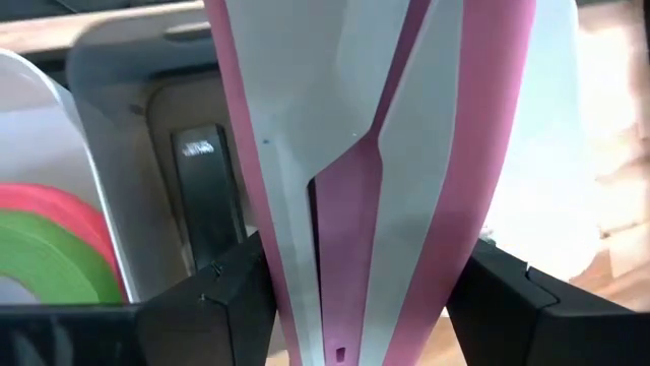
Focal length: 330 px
(1) Please tell me the depth of the pink roll seen at column 46, row 198 as seen from the camera. Report lengths in metres. Return JSON.
Solution: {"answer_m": 0.161}
(2) In the actual world, the spot at pixel column 323, row 303 is how far from the pink roll seen at column 46, row 198, in metres? Return JSON.
Solution: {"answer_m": 0.163}
(3) Depth check: is the spot at pixel column 405, row 47 in front of the spot at pixel column 224, row 149 from the camera's point of view? Return JSON.
Solution: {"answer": true}
(4) From this vantage point, how far off is the spot at pixel column 607, row 114, in metres? Return JSON.
Solution: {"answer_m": 0.327}
